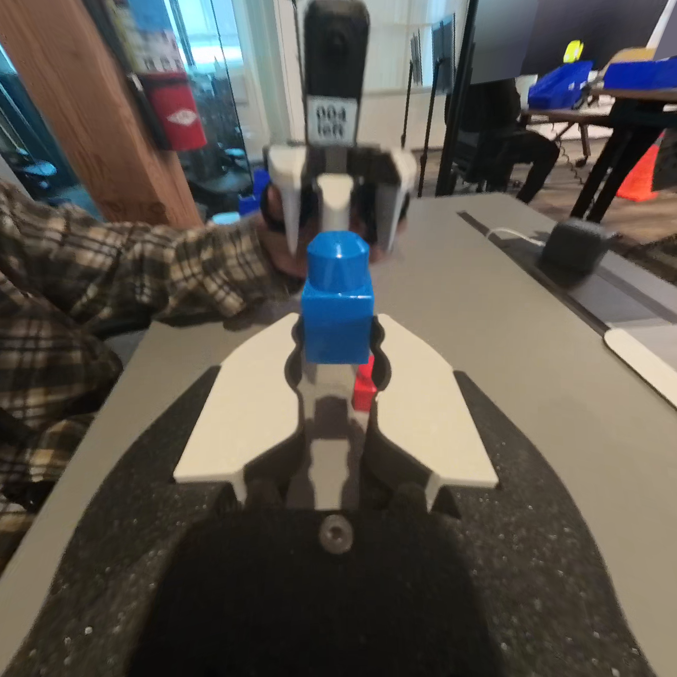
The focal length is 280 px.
Prompt: Which is farther away in this picture, the point at 494,282 or the point at 318,203? Return JSON.
Response: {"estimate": "point at 494,282"}

Prompt: From the camera, how far is the point at 405,237 in metres? Return JSON.
Response: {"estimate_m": 0.575}

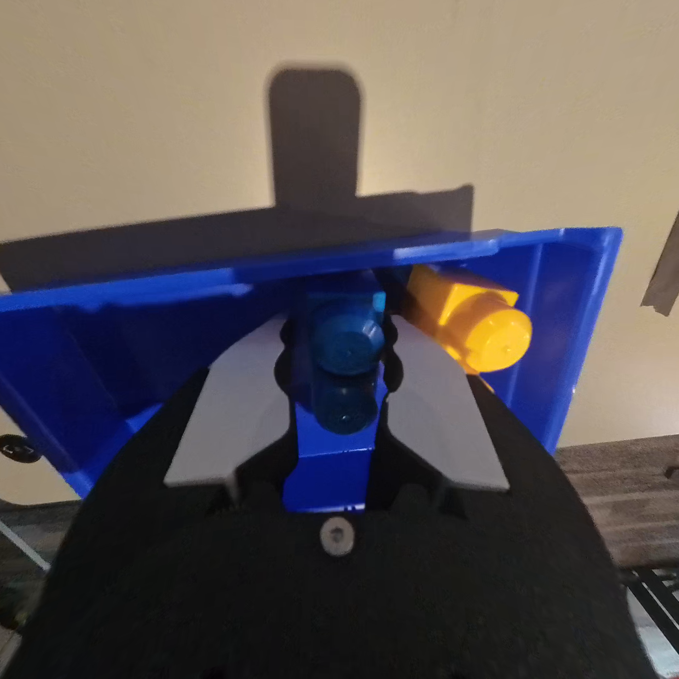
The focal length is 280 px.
Prompt: Which is farther away in this picture, the point at 305,474 or the point at 244,267? Return JSON.
Response: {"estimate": "point at 305,474"}

Prompt: From the camera, how far is the point at 78,179 in metres? Return JSON.
Response: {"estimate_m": 0.159}

